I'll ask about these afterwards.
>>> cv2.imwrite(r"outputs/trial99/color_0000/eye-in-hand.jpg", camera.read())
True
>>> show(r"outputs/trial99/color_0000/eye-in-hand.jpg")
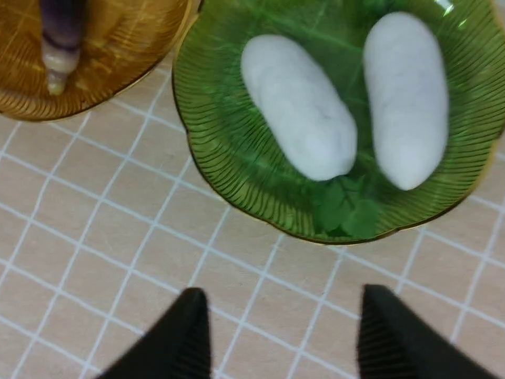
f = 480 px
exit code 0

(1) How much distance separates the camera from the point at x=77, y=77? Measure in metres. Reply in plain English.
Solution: From the viewpoint of this photo, the point at x=77, y=77 is 0.404 m away.
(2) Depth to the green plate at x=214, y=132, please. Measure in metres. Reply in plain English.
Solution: The distance between the lens and the green plate at x=214, y=132 is 0.374 m.
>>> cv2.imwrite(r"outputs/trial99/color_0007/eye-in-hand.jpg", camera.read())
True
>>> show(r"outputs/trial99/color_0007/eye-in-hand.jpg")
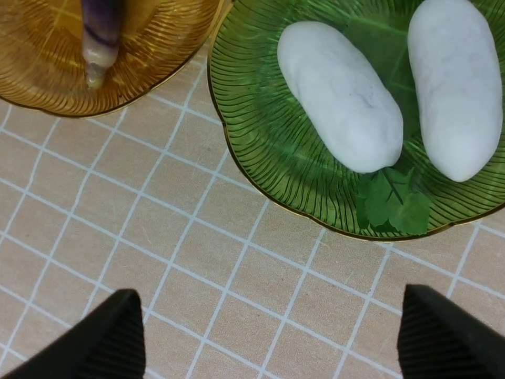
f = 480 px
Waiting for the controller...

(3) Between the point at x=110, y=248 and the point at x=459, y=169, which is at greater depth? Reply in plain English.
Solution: Ranking the point at x=110, y=248 and the point at x=459, y=169 by depth, the farther comes out as the point at x=110, y=248.
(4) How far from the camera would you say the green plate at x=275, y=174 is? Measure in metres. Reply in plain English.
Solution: Looking through the camera, the green plate at x=275, y=174 is about 0.349 m away.
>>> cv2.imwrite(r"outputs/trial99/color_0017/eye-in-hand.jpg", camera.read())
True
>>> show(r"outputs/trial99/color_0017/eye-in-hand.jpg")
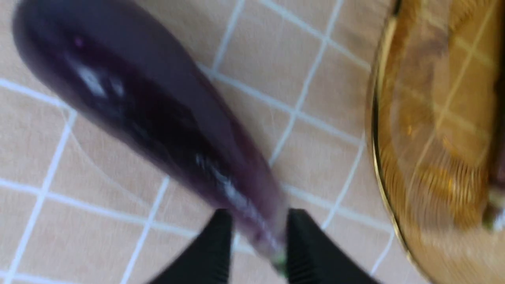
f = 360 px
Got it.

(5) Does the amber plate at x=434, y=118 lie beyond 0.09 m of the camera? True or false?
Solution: true
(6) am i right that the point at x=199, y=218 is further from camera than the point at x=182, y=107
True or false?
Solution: true
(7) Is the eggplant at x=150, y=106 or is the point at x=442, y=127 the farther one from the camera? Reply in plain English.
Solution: Between the point at x=442, y=127 and the eggplant at x=150, y=106, the one that lies farther from the camera is the point at x=442, y=127.
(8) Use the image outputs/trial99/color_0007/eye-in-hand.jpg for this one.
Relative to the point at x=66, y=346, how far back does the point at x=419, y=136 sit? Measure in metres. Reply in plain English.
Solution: From the viewpoint, the point at x=419, y=136 is farther than the point at x=66, y=346 by approximately 0.266 m.
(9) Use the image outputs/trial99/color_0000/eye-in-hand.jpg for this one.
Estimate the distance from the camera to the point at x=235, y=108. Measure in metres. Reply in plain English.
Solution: From where the picture was taken, the point at x=235, y=108 is about 0.385 m away.
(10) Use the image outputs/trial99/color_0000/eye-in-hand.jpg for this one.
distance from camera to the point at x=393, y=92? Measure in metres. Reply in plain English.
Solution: The point at x=393, y=92 sits 0.333 m from the camera.
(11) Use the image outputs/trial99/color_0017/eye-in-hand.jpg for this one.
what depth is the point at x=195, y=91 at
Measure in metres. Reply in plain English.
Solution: The image puts the point at x=195, y=91 at a depth of 0.137 m.
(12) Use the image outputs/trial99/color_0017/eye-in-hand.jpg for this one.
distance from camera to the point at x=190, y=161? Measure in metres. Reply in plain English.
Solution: In camera coordinates, the point at x=190, y=161 has a depth of 0.142 m.
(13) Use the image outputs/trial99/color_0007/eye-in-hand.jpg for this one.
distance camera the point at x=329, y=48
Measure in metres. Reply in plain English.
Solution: The point at x=329, y=48 appears at a camera distance of 0.324 m.
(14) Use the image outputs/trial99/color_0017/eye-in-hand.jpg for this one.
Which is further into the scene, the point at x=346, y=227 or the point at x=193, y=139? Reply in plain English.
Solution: Checking the point at x=346, y=227 against the point at x=193, y=139, the farther from the camera turns out to be the point at x=346, y=227.
